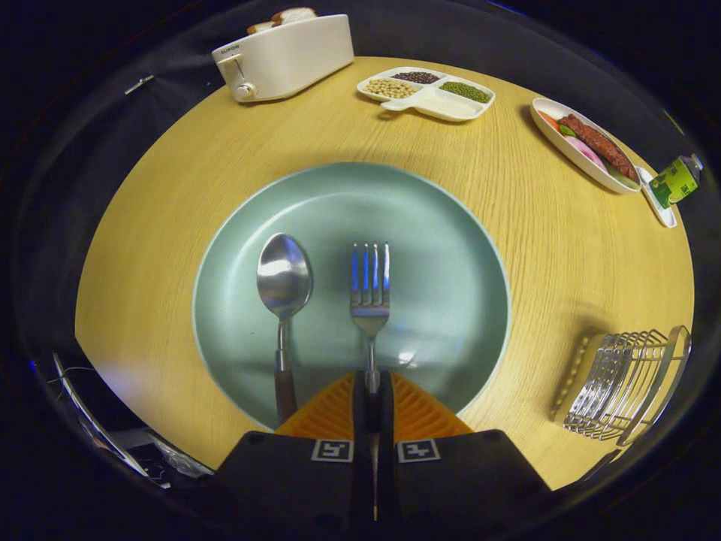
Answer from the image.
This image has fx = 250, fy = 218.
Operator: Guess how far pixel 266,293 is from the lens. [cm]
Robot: 15.6 centimetres
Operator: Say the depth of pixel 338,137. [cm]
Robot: 21.0 centimetres
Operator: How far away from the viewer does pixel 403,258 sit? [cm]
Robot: 16.0 centimetres
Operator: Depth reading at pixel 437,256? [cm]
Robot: 15.8 centimetres
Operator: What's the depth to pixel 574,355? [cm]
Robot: 13.2 centimetres
